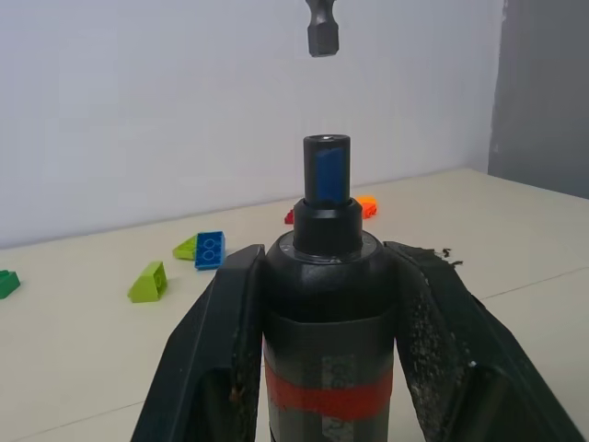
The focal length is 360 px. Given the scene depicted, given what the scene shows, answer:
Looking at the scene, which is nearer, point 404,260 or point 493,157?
point 404,260

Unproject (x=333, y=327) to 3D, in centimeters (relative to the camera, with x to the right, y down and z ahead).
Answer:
(0.8, 2.2, 7.7)

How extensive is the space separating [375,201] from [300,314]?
1.694 ft

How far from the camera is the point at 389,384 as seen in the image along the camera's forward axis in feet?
0.30

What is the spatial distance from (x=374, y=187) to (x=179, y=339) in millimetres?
674

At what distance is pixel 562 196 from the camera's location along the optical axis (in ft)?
1.92

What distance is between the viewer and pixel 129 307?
1.278 ft

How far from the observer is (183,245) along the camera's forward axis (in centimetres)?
50.3

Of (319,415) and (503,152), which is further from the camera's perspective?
(503,152)

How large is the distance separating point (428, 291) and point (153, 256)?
486mm

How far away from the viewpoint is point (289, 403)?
8.7cm

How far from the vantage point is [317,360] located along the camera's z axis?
0.262ft

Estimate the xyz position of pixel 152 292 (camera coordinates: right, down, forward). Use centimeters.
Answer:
(-15.2, 7.5, 38.7)

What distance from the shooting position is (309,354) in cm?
8.0

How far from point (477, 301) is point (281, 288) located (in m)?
0.04

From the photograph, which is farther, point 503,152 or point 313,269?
point 503,152

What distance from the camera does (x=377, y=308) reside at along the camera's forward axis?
7.9cm
